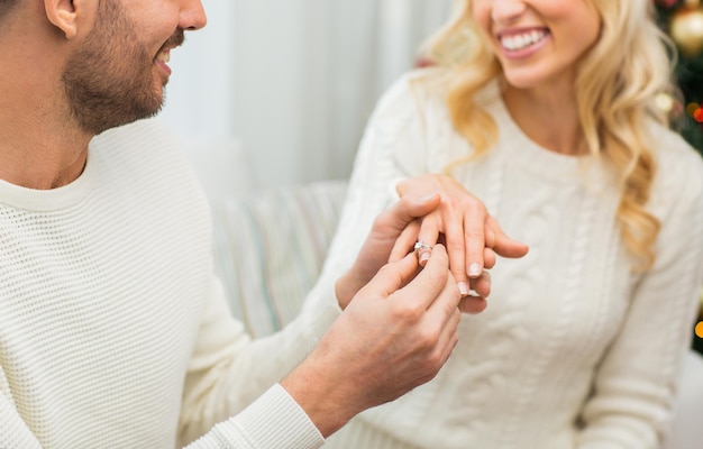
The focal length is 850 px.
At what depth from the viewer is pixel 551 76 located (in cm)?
153

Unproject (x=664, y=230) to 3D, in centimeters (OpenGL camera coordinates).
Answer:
(56, -1, -154)

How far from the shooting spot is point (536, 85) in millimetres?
1559

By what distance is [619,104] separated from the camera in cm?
158

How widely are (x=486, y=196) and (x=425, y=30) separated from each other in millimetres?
1400

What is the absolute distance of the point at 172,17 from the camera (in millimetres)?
1051

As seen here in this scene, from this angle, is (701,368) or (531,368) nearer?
(531,368)

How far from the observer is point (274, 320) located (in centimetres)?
183

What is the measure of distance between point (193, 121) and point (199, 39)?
0.22 metres

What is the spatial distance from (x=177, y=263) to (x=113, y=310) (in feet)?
0.49

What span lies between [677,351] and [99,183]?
107 cm

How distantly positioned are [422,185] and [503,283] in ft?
1.05

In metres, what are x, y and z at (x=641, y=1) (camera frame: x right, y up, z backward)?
(0.53, 0.41, -1.56)

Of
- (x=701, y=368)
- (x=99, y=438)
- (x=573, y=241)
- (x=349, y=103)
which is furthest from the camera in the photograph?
(x=349, y=103)

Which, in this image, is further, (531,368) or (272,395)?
(531,368)

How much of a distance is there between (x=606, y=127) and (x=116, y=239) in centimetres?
96

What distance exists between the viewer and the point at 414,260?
1093 mm

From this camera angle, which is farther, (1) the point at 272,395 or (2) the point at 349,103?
(2) the point at 349,103

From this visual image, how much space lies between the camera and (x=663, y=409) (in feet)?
5.17

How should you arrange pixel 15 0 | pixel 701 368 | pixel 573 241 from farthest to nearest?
pixel 701 368
pixel 573 241
pixel 15 0

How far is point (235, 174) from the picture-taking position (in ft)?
6.73

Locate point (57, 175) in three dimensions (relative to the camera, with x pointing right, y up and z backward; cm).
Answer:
(-36, 6, -104)

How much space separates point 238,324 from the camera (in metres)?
1.39
